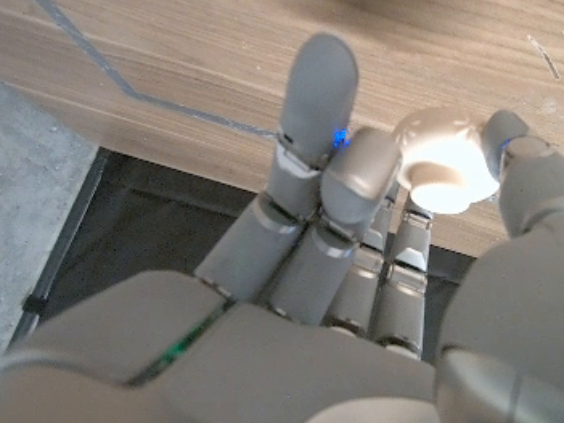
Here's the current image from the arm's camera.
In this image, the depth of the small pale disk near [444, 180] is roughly 4.9 in.
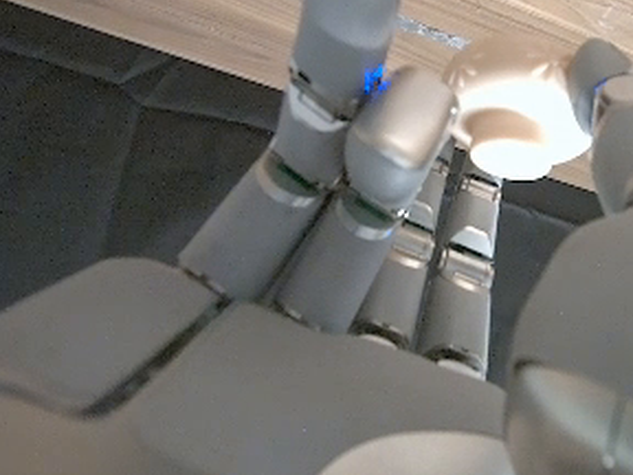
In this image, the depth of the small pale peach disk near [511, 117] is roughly 4.9 in.
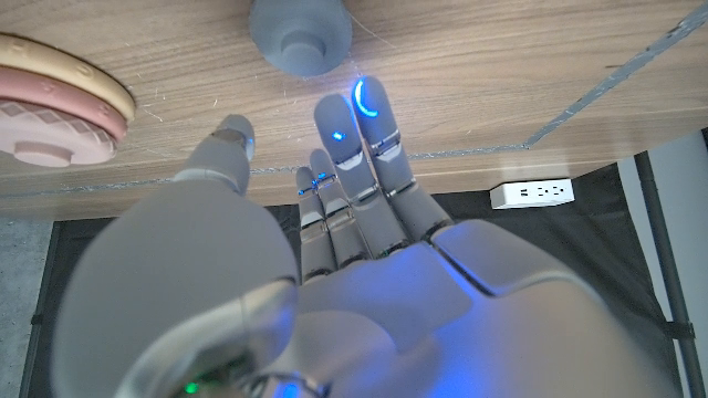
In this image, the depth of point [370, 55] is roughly 7.2 in.
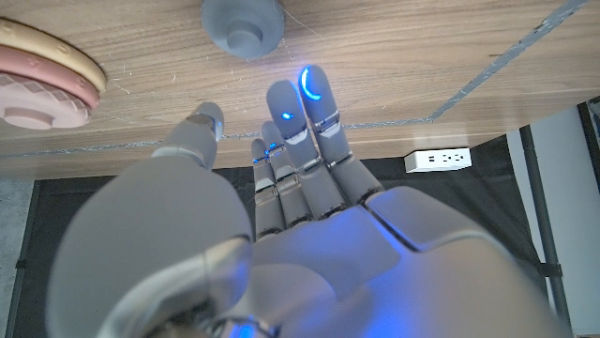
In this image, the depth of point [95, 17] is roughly 6.3 in.
